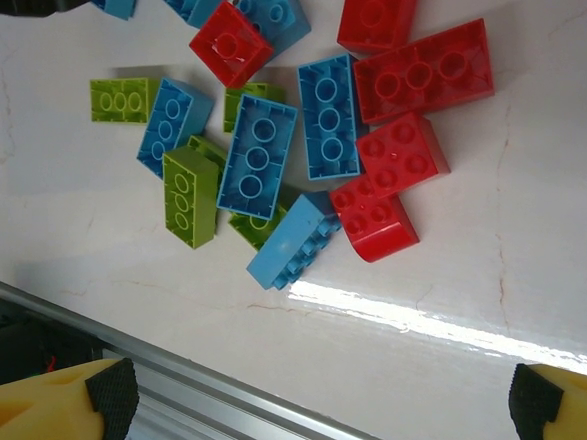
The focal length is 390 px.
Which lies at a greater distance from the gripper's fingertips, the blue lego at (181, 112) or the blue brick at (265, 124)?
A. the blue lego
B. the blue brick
A.
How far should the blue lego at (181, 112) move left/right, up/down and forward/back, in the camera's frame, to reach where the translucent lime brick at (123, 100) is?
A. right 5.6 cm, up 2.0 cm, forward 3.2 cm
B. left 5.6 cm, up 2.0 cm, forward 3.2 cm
B.
